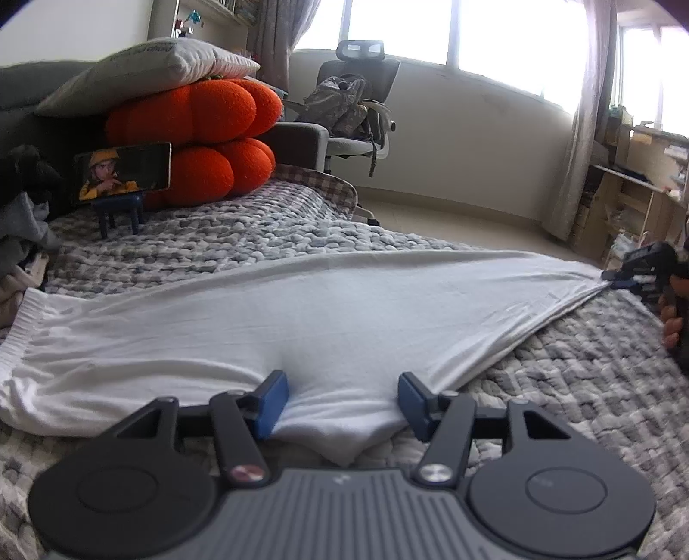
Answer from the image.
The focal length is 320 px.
Query: Which is at a greater distance from the camera, the spot at pixel x=569, y=306 or the spot at pixel x=530, y=324?
Result: the spot at pixel x=569, y=306
Query: Could you estimate how far the spot at pixel x=330, y=124 is from the camera? A rough figure will do.
Result: approx. 1.38 meters
Query: Camera distance of the spot at pixel x=223, y=294? A rough figure will do.
Result: approx. 0.22 meters
Query: From where this photo was taken, how far away is the spot at pixel x=92, y=372? A rough figure will do.
Result: approx. 0.15 meters
